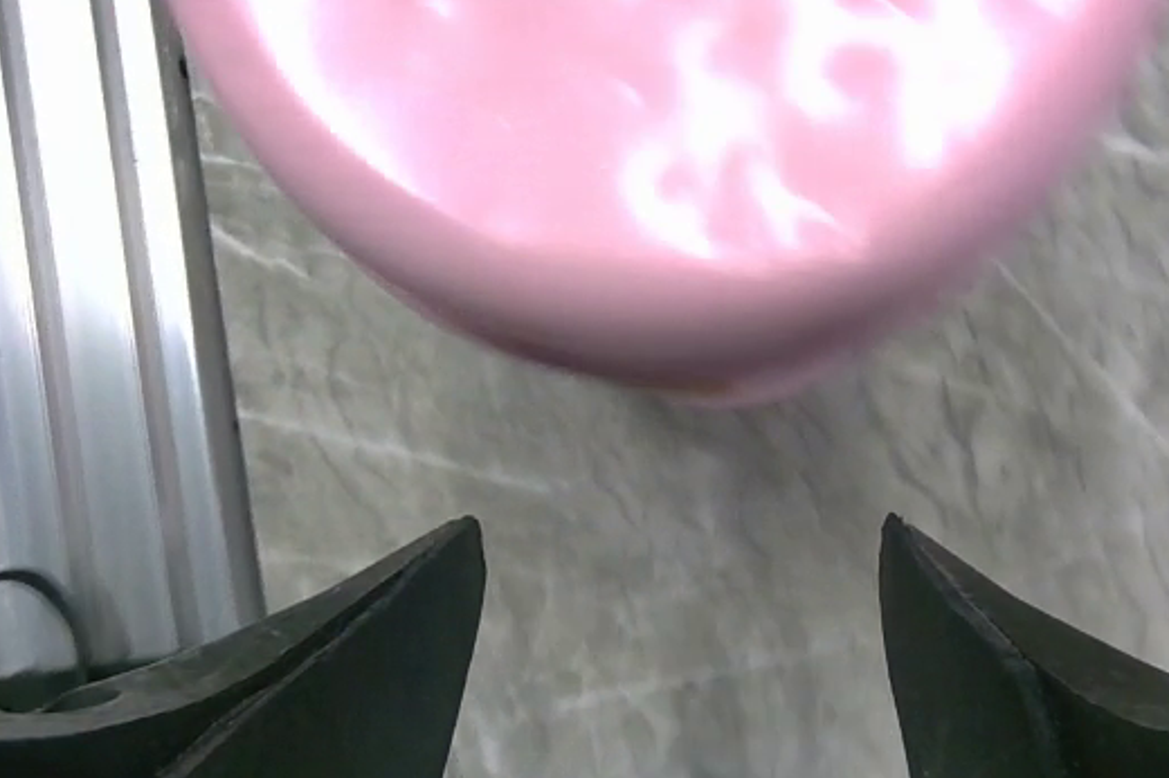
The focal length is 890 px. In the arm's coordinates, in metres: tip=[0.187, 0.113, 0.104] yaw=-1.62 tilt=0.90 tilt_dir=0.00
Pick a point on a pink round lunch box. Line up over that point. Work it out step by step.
Pink round lunch box: at (677, 147)
Where the gripper would land: (710, 508)
Gap right in the image ≈ 0.007 m, ignoring height (the point only appears left of the landing spot because of the viewpoint)
Gap up in the image ≈ 0.043 m
Image right, in the arm's axes = (cos(yaw), sin(yaw)) = (cos(-1.62), sin(-1.62)) = (-0.049, -0.999)
Image up, in the arm's axes = (-sin(yaw), cos(yaw)) = (0.999, -0.049)
Move = gap right × image right + gap up × image up = 0.007 × (-0.049, -0.999) + 0.043 × (0.999, -0.049) = (0.043, -0.009) m
Target = tip + move = (0.187, 0.113) + (0.043, -0.009) = (0.230, 0.104) m
Length of the move = √(0.043² + (-0.009)²) = 0.044 m
Lined up to begin with (within 0.02 m)? 0.044 ≥ 0.02, so no
